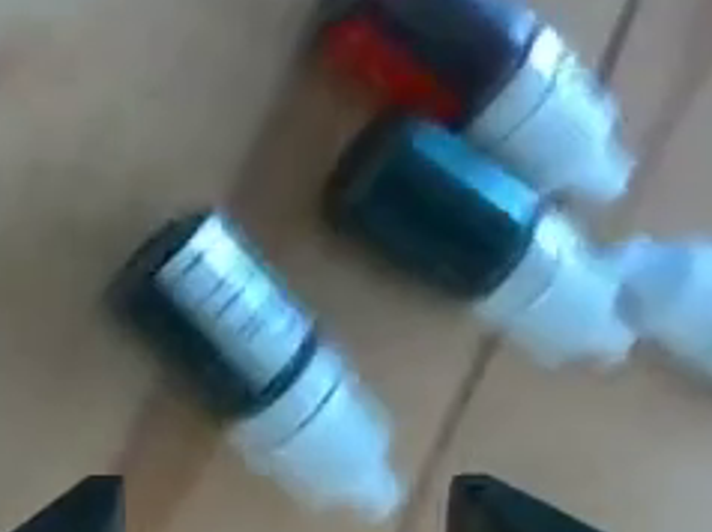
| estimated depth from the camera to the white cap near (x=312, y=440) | 13 centimetres |
